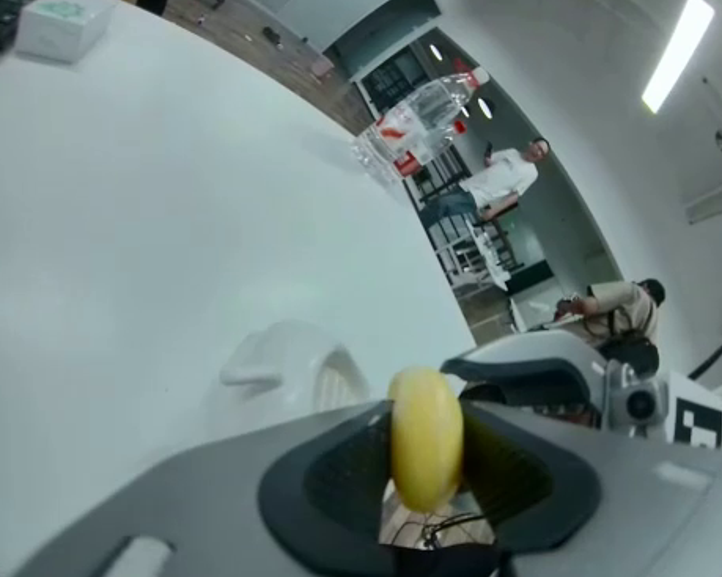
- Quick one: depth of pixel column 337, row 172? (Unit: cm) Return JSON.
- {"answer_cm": 38.0}
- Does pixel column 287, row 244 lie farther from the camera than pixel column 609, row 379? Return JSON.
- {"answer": true}
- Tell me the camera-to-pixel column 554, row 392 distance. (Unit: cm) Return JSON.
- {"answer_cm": 11.7}
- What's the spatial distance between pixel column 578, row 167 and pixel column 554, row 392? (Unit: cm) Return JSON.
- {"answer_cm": 358.0}
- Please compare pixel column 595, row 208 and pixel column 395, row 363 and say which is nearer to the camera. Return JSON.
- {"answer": "pixel column 395, row 363"}
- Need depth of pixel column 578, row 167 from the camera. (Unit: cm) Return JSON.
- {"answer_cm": 201.1}
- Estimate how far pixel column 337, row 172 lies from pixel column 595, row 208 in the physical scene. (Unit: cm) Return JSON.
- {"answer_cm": 337.7}
